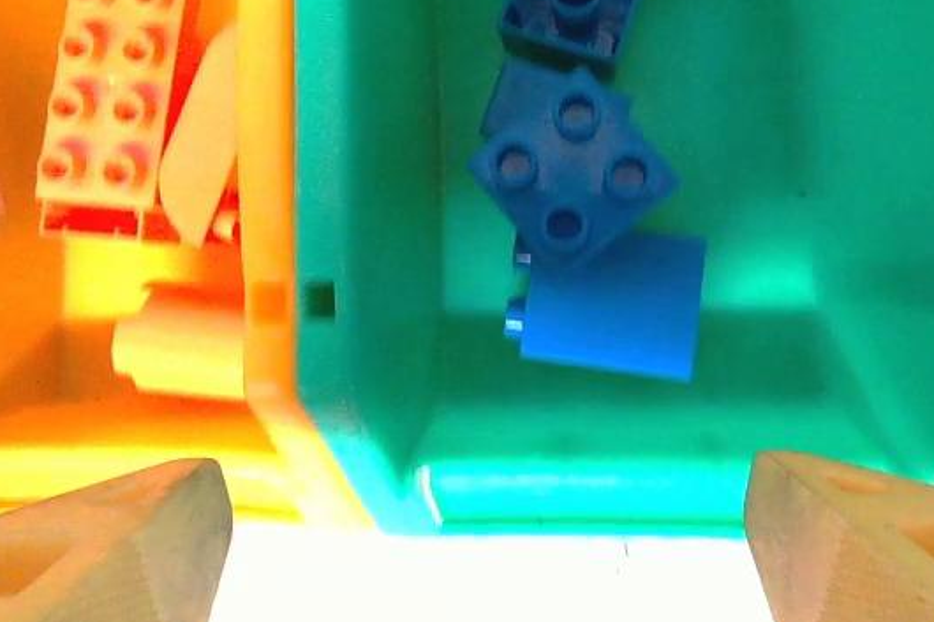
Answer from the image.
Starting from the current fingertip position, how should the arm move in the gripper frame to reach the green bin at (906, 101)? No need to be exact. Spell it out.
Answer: right eight centimetres, up four centimetres, forward five centimetres
